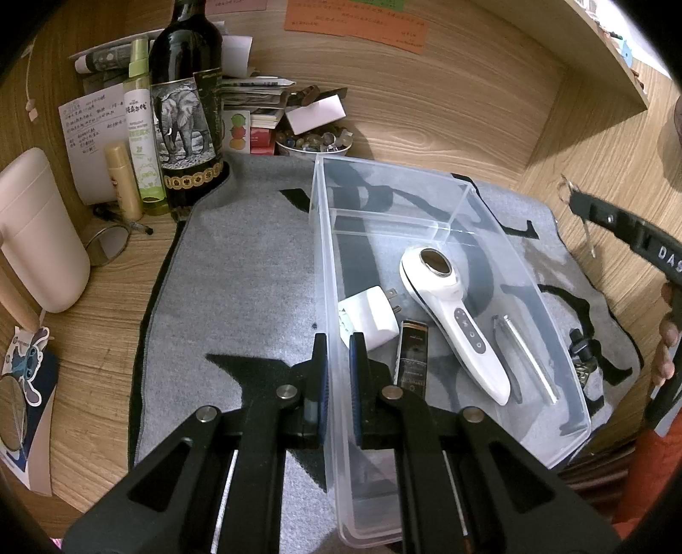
1. If I drew a straight line from the point at <434, 306> to the dark wine bottle @ <185, 124>, how long would it be (meters)? Roughly is fine. Answer in JSON.
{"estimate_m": 0.26}
2. Which sits further from the lens, the white plug adapter @ <368, 318> or the point at <318, 329>? Answer in JSON.
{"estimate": "point at <318, 329>"}
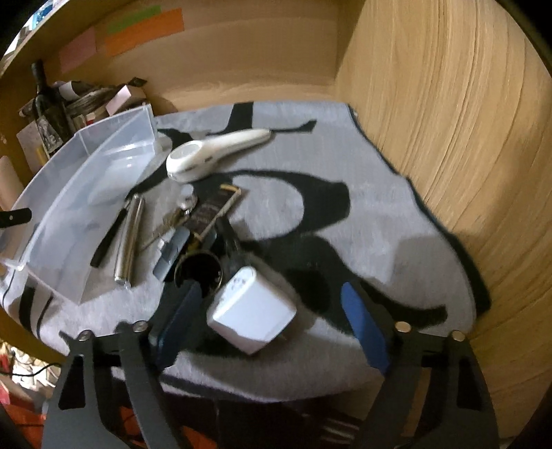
3. If I drew a straight line from the point at <229, 169> to the flashlight @ <129, 238>, how long would it be (meters)? Roughly is fine. Answer in JSON.
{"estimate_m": 0.13}
4. Which sits further from the lens, the mat @ <380, 207> or the white charger @ <252, 309>? Answer in JSON.
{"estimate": "mat"}
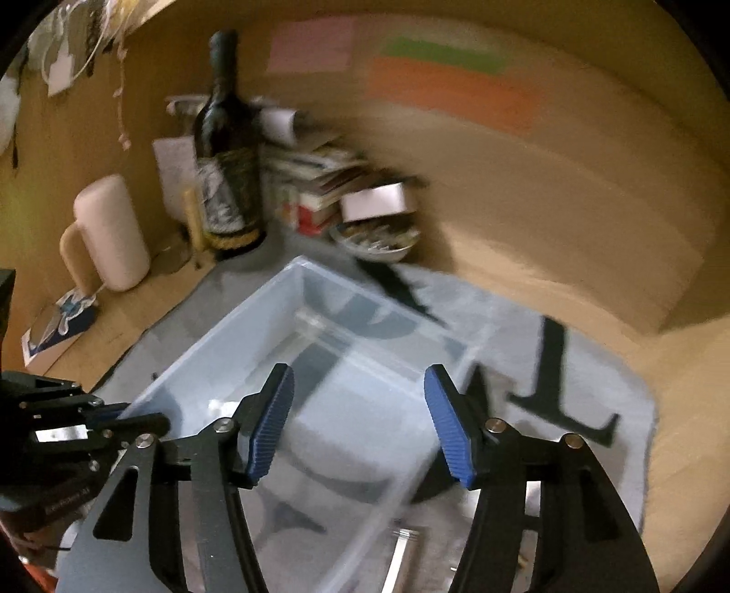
5. If I drew a straight line from the bin @ <273, 319> to the point at <438, 156>, how long would it be (meters)? Roughly is fine. Answer in JSON.
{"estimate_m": 0.27}
6. Which sits further from the lens, the point at <268, 503> or the bin @ <273, 319>? Answer in JSON.
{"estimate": "bin @ <273, 319>"}
